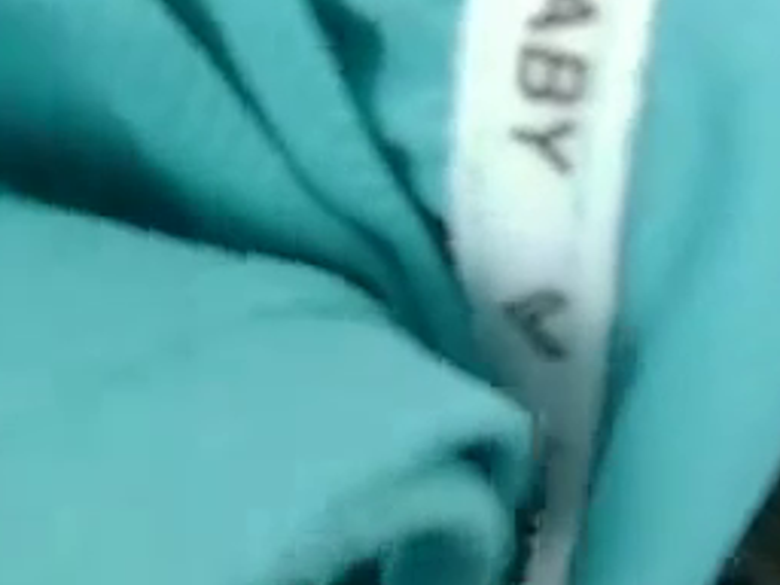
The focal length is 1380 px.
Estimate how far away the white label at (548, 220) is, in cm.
11.3
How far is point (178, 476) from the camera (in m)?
0.090
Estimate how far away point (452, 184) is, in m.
0.111
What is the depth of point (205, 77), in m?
0.113
